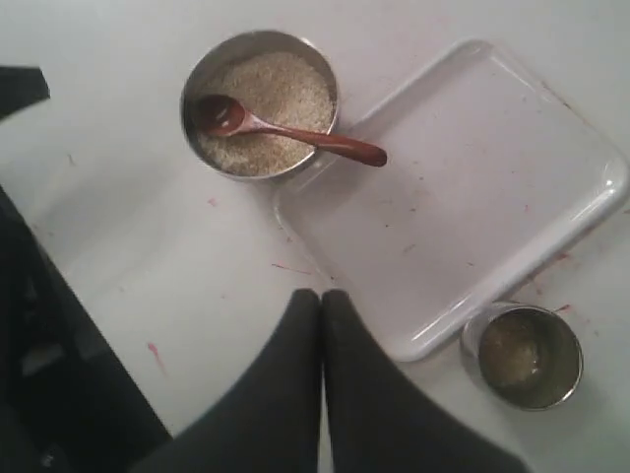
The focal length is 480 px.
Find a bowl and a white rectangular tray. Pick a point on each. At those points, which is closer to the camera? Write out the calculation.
Bowl: at (524, 350), depth ≈ 37.4 cm
White rectangular tray: at (495, 176), depth ≈ 43.0 cm
Comparison: 37.4 < 43.0
Closer: bowl
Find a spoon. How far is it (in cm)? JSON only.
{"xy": [220, 115], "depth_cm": 42.9}
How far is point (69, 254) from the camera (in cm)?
45.8
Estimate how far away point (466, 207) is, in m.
0.426
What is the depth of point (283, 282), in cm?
42.7
